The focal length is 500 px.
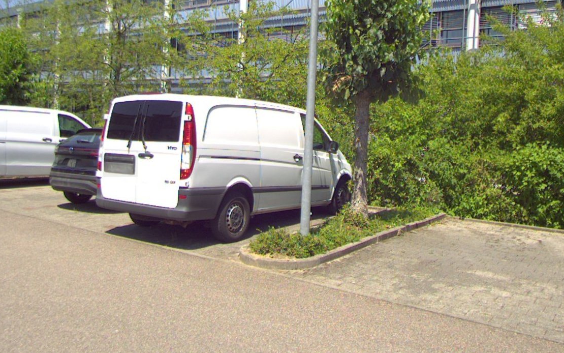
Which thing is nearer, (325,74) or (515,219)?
(325,74)

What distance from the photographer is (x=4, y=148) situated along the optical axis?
11.3 meters

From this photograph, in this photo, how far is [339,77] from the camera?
7.19 metres

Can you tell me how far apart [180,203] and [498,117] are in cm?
664

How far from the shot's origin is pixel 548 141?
9.00 metres

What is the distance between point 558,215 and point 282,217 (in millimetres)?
4675

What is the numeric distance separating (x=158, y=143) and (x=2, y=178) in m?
8.44

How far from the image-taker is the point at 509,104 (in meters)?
9.62

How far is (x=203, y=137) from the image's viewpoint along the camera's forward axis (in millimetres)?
6224

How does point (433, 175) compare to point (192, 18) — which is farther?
point (192, 18)

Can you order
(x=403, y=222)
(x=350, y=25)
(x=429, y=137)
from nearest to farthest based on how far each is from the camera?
(x=350, y=25), (x=403, y=222), (x=429, y=137)

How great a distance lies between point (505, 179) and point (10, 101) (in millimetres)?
10771

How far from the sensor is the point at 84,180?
8.43 m

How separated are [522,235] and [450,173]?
2.31 metres

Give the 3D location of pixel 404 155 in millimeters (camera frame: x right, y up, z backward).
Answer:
(2442, 405, -10126)

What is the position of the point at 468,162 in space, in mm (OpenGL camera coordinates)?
(3461, 270, -9408)

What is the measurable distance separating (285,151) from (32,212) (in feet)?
13.7

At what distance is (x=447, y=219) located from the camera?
8.72m

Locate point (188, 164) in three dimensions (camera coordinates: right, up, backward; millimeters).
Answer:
(-1121, 140, -5935)

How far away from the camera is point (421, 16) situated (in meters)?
6.82

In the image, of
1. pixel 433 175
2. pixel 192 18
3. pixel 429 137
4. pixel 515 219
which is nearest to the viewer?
pixel 515 219

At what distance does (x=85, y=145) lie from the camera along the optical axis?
332 inches

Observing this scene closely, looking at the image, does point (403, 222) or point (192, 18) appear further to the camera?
point (192, 18)
